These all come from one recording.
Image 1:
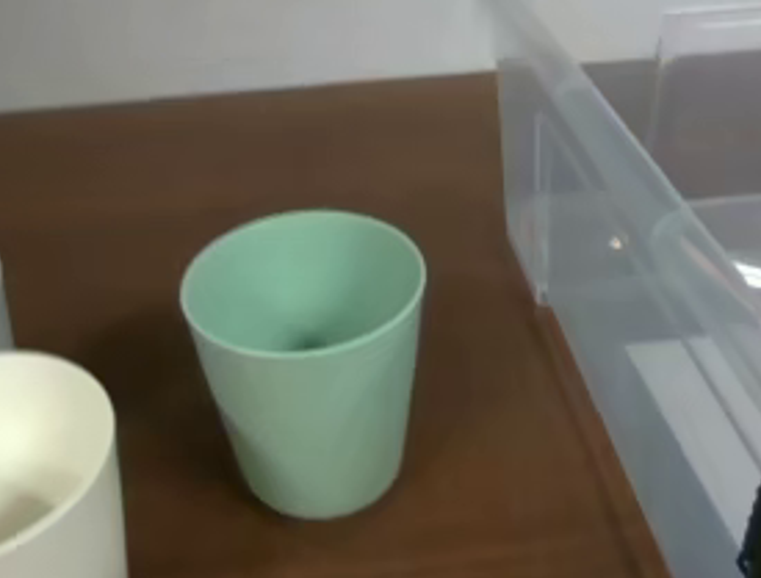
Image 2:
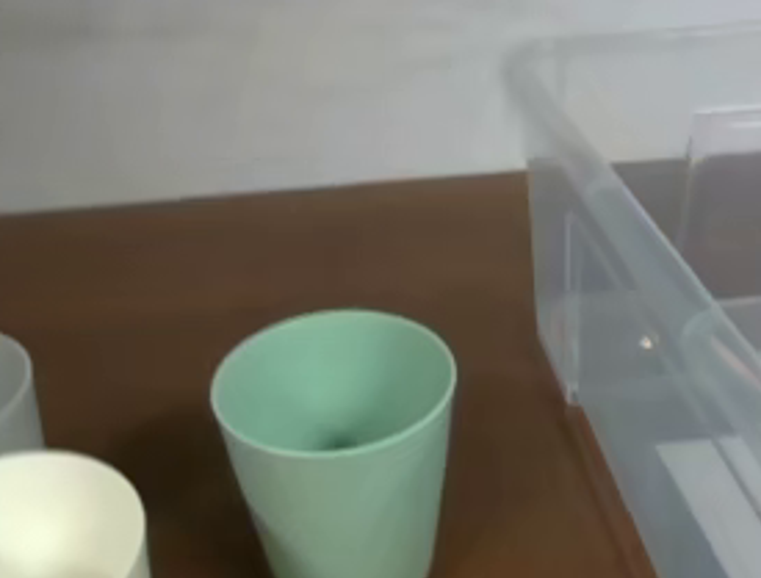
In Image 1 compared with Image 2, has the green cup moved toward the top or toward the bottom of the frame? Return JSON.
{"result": "toward the top"}

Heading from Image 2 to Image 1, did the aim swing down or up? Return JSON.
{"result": "down"}

